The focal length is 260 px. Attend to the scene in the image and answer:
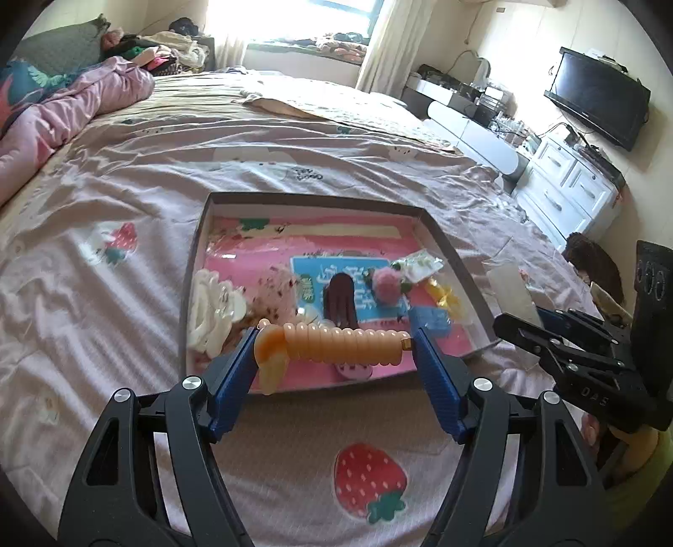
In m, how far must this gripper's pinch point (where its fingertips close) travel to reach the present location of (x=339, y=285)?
0.116

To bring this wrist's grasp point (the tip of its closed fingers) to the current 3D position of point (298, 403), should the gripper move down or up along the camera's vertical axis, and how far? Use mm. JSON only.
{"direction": "down", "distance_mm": 69}

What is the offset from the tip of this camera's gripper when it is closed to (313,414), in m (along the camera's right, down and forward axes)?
(-0.017, 0.078, 0.047)

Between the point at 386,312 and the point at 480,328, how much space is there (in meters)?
0.117

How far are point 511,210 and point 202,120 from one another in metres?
0.816

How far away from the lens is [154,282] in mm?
208

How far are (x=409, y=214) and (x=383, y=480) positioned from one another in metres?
0.334

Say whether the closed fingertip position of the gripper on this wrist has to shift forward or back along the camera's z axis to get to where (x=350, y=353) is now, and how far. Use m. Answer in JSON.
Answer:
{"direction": "back", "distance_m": 0.022}

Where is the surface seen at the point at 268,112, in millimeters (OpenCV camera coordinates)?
(-198, -459, 647)

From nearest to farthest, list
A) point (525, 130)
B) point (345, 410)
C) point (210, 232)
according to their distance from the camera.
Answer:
point (345, 410), point (210, 232), point (525, 130)

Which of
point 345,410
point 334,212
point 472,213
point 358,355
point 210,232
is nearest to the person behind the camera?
point 358,355

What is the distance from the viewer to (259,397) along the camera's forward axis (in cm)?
15.9

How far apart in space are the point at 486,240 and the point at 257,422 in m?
0.453

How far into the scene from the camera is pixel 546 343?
0.391ft

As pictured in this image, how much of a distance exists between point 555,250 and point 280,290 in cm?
67.5

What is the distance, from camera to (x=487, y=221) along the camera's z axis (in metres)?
0.472

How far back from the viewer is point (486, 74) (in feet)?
5.153

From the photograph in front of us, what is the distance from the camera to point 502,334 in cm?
15.0

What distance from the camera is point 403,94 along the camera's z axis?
2.300 metres

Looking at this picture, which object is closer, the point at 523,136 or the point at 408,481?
the point at 408,481

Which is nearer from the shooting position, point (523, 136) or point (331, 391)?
point (331, 391)

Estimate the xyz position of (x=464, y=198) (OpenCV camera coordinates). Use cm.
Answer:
(29.3, -16.0, 52.4)

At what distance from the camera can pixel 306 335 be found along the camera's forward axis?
108 mm

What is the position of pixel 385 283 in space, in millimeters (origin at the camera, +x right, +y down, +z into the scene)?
(50, 15, 254)

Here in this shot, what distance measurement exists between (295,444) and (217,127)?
22.05 inches

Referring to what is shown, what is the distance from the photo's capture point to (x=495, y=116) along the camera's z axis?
1.518 m

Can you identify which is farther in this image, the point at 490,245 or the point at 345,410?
the point at 490,245
